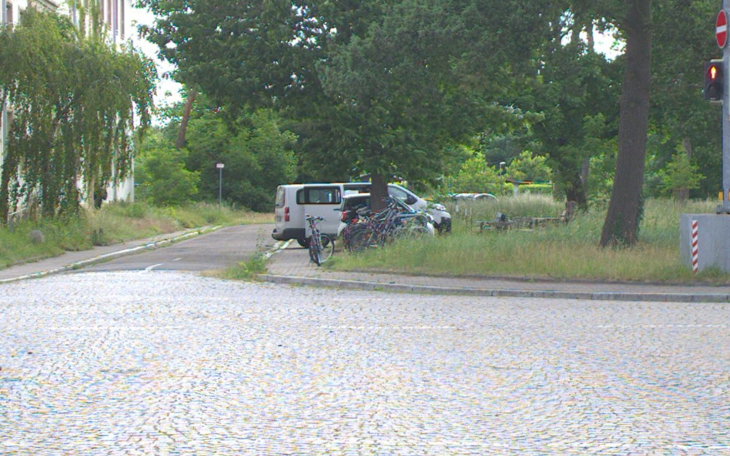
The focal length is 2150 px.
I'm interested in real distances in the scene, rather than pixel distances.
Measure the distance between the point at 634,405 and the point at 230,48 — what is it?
3931 centimetres

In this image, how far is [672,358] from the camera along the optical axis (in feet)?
63.5

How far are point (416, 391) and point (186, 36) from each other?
38490 millimetres

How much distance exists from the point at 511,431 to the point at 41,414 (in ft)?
10.7

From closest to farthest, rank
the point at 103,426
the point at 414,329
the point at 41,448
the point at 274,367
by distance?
the point at 41,448, the point at 103,426, the point at 274,367, the point at 414,329

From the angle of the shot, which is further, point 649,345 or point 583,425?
point 649,345

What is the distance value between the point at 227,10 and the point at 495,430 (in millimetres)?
41812

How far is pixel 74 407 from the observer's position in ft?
48.5

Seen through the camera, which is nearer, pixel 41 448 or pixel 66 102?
pixel 41 448

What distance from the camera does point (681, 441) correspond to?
13052 millimetres

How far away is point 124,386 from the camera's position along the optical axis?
1628 cm

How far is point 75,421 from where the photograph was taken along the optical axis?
13.9 metres

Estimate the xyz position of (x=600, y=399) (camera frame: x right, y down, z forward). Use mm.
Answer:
(1706, 1231, 15561)

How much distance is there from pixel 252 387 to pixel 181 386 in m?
0.53

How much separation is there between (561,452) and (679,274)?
2141cm

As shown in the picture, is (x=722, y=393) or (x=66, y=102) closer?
(x=722, y=393)

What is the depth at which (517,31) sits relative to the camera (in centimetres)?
4149

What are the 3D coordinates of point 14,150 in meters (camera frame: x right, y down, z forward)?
(-11.08, -2.43, 68.22)

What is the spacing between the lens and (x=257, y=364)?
18146mm

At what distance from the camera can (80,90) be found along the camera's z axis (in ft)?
209

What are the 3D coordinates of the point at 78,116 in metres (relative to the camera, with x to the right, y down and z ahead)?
(-8.61, -3.34, 64.99)

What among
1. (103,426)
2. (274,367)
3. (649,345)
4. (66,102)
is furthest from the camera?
(66,102)

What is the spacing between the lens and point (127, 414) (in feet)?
47.3
